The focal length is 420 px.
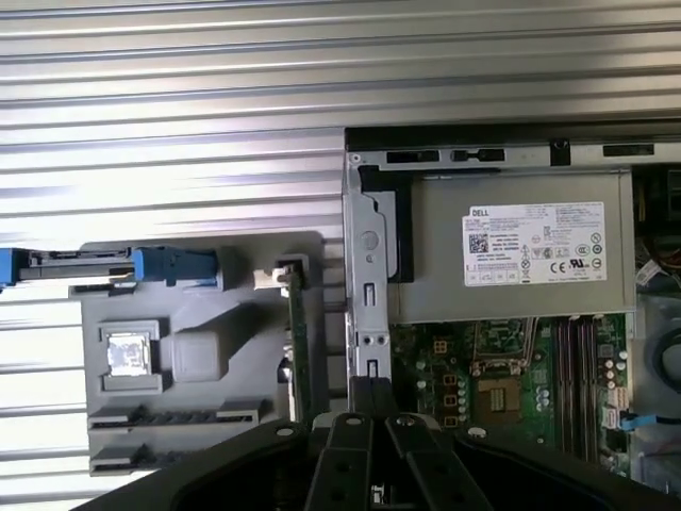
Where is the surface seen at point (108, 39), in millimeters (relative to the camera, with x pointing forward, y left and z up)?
(376, 211, 199)

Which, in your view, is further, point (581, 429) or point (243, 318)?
point (581, 429)

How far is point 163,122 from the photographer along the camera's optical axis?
0.38m

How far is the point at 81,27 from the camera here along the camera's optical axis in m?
0.38

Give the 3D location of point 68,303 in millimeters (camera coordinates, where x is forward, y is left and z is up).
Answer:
(379, 248, -40)

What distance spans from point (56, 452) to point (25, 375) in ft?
0.25

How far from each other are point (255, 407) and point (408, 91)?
0.31 meters

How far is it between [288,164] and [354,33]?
13.2cm

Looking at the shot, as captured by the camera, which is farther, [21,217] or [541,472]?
[21,217]

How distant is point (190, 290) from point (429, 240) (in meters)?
0.23

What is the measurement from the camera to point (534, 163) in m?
0.21

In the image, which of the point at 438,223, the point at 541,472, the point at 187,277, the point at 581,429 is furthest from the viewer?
the point at 581,429

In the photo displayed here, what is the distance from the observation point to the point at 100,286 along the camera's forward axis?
13.31 inches

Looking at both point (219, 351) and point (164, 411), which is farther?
point (164, 411)

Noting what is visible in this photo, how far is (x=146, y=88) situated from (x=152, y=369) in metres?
0.25

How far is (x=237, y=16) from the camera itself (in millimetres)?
376

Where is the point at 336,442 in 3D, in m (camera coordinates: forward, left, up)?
(0.102, 0.001, -0.044)

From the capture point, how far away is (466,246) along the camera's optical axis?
225mm

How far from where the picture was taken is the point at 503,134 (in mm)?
215

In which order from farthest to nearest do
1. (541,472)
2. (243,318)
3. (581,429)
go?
(581,429) → (243,318) → (541,472)

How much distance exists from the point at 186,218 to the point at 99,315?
4.52 inches

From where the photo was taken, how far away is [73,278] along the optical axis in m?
0.23

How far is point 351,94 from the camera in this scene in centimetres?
37.7
